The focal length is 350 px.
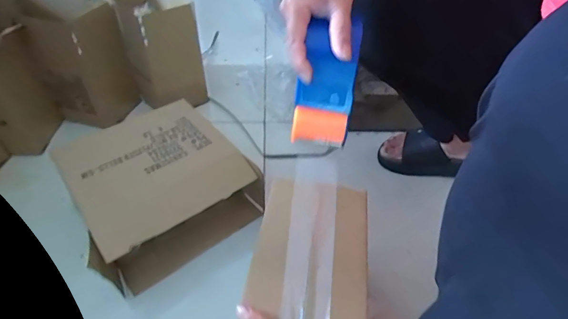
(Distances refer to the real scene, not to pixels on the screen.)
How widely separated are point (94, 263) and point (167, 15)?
0.46 meters

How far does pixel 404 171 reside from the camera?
691 millimetres

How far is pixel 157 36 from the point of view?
67.9 centimetres

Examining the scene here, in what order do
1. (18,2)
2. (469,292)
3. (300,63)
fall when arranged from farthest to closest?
(18,2)
(300,63)
(469,292)

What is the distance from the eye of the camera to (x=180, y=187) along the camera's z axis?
1.651 ft

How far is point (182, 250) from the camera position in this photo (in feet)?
1.78

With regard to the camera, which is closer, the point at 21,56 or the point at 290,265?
the point at 290,265

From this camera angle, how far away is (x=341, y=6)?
1.118ft

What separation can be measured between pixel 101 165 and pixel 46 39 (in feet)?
1.06

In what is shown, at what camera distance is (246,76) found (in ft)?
3.01

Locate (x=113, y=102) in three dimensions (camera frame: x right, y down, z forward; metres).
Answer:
(-0.379, -0.128, 0.773)

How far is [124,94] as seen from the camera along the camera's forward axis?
78.4 centimetres

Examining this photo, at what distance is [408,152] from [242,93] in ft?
1.42

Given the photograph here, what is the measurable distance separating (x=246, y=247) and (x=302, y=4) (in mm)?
439

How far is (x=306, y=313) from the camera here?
32.2 cm

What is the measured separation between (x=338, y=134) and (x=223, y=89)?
0.57 m

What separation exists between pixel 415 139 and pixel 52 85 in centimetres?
74.1

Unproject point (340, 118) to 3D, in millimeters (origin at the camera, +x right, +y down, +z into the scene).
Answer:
(60, -43, 370)

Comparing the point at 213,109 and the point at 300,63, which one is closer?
the point at 300,63

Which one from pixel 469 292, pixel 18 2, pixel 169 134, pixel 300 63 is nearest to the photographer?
pixel 469 292

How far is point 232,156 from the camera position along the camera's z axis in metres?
0.55

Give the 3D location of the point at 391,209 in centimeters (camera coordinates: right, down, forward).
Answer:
(22.3, 10.4, 72.2)

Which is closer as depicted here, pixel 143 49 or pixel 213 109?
pixel 143 49
